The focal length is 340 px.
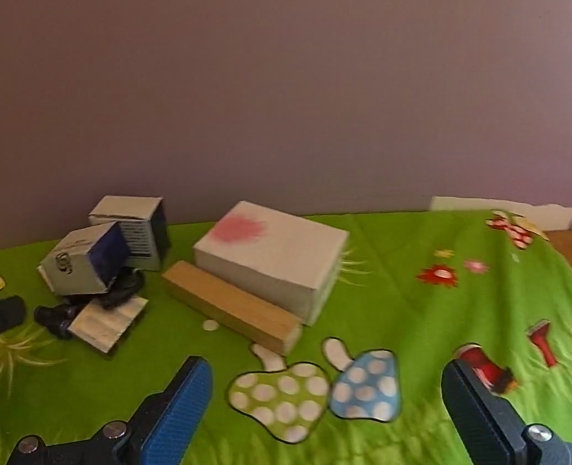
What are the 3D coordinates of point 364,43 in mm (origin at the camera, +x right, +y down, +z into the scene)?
(55, -147, 228)

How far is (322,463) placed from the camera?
0.14m

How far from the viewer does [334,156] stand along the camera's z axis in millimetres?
284

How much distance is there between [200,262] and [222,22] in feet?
0.55

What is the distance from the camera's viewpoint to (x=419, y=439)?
148 mm

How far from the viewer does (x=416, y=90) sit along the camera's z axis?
25.7 cm

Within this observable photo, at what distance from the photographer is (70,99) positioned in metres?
0.21

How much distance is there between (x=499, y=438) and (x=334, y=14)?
26.0 cm

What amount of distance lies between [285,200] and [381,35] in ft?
0.53

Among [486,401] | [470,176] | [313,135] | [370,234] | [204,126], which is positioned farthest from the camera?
[470,176]

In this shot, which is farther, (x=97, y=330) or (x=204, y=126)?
(x=204, y=126)

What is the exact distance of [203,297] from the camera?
20.8 cm

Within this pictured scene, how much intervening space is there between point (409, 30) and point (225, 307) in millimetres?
246

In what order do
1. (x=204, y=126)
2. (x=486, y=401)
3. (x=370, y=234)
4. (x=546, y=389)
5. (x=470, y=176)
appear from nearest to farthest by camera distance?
(x=486, y=401) < (x=546, y=389) < (x=204, y=126) < (x=370, y=234) < (x=470, y=176)

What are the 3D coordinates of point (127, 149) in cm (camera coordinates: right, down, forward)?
(-12.6, -6.7, 24.4)

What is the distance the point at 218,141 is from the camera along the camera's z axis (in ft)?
0.84

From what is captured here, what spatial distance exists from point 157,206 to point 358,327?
0.16 m

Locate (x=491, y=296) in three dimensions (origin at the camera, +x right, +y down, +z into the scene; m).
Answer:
(0.165, 0.049, 0.236)

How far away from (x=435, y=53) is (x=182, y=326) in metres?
0.28

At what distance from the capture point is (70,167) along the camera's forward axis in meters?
0.24

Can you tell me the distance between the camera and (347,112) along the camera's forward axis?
26.1cm

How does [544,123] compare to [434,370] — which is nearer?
[434,370]

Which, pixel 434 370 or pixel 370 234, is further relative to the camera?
pixel 370 234
